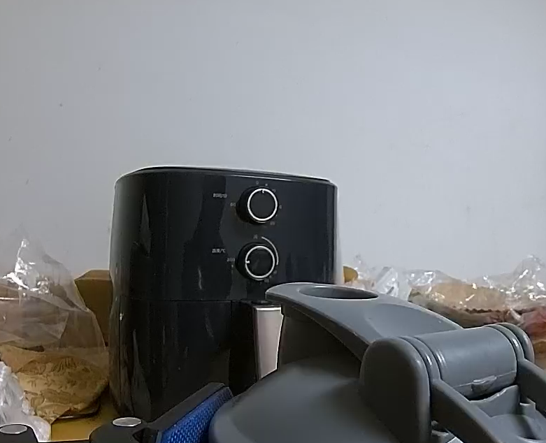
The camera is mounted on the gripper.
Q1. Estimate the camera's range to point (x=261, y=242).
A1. about 53.2cm

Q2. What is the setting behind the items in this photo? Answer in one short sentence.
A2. The items are in front of a plain, pale wall.

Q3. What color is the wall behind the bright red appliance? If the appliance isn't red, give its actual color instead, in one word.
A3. Black

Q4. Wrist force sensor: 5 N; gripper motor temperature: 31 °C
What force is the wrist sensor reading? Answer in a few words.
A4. It reads 5 N.

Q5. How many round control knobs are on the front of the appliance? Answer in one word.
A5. Two

